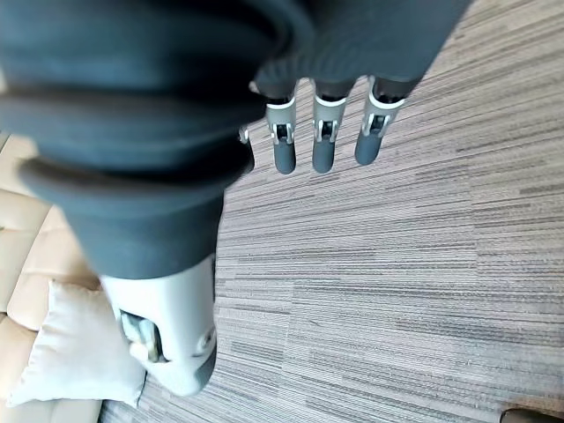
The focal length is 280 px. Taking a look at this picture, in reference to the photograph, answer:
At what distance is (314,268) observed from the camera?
0.789m

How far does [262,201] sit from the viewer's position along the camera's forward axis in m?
1.017

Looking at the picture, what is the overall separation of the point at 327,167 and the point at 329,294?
60.2 cm

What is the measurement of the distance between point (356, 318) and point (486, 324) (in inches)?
9.86

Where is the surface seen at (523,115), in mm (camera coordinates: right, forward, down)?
(547, 600, -237)

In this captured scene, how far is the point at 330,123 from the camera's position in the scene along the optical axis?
146mm

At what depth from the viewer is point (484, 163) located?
61.6cm

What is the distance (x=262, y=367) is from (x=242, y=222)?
1.615 ft

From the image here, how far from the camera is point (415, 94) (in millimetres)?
780

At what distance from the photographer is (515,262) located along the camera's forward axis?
527 millimetres

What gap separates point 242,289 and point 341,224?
0.392 m

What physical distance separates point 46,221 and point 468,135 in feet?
5.463

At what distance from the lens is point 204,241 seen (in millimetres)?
67

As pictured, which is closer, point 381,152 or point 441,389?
point 441,389

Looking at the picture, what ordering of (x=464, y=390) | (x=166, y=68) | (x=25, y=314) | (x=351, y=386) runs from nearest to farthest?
(x=166, y=68) → (x=464, y=390) → (x=351, y=386) → (x=25, y=314)

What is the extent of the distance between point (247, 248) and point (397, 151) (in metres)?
0.559

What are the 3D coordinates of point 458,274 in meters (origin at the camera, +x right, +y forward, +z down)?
(0.389, 0.578, 0.104)

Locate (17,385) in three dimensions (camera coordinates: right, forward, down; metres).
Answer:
(-0.809, 0.866, 0.515)

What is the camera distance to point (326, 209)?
2.736ft

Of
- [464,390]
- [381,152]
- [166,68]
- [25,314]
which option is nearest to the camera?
[166,68]

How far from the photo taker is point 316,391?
0.668 m

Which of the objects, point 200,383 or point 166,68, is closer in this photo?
point 166,68

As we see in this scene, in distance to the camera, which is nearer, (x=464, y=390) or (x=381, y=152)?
(x=464, y=390)
